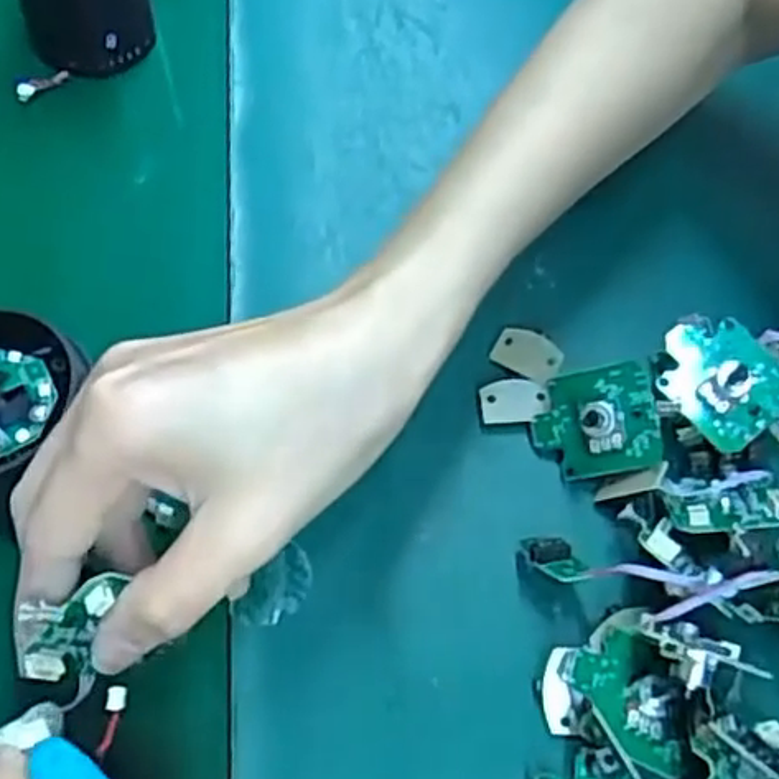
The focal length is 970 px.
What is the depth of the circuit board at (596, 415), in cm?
33.5
